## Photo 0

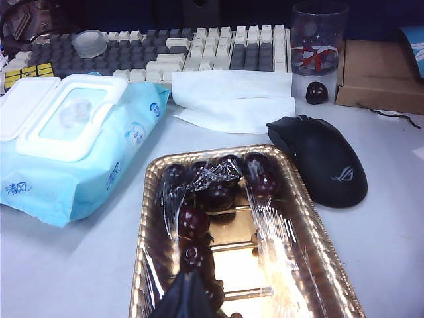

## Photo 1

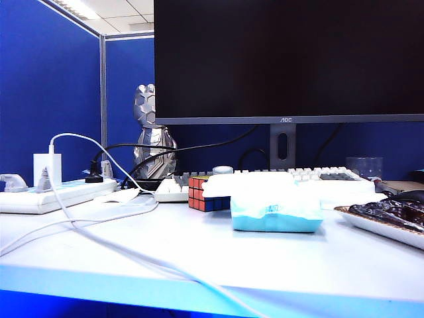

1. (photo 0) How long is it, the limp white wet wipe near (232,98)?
0.154 metres
